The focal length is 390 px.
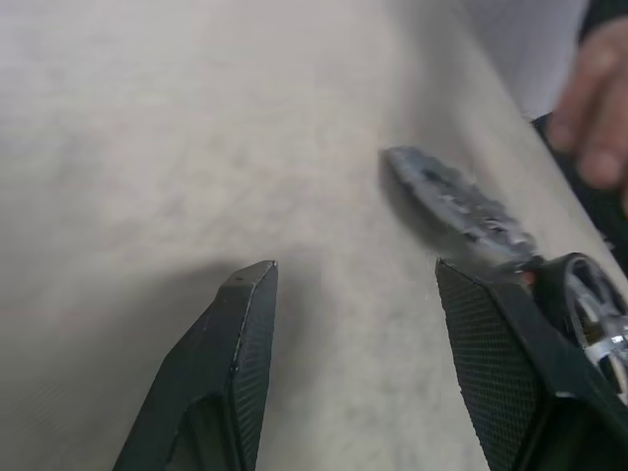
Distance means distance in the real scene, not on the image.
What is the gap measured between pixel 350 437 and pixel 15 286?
0.089m

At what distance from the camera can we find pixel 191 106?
0.132m

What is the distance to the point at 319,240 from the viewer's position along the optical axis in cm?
13.9

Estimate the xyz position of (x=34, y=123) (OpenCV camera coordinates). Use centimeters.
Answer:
(-6.8, -2.7, 9.6)

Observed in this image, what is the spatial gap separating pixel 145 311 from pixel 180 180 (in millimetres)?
42

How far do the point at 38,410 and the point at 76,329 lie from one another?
0.016 m

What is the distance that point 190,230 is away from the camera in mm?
109

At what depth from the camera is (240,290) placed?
8.4cm

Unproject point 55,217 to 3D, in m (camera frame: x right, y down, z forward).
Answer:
(-0.059, -0.004, 0.089)

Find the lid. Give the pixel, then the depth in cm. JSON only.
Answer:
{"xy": [458, 207], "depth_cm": 18.3}

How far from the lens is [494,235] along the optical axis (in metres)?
0.184

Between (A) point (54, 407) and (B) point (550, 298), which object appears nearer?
(A) point (54, 407)

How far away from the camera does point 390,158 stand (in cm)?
19.8

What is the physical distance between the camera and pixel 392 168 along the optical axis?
0.654 ft

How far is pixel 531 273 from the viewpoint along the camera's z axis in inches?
7.58

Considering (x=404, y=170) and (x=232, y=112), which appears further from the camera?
(x=404, y=170)

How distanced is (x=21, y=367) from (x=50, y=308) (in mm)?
12

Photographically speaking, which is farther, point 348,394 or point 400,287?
point 400,287
